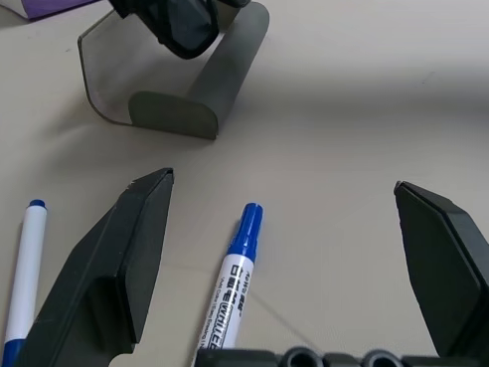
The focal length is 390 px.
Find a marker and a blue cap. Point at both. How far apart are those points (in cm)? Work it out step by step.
Marker: pixel (218, 335), depth ≈ 15.3 cm
Blue cap: pixel (244, 241), depth ≈ 18.5 cm
Difference across the image ≈ 3.3 cm
Depth difference = 18.5 - 15.3 = 3.2 cm
Straight-line distance = √(difference across the image² + depth difference²) = √(3.3² + 3.2²) = 4.6 cm
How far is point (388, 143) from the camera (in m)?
0.254
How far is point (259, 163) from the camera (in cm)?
23.8
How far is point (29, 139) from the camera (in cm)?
24.6
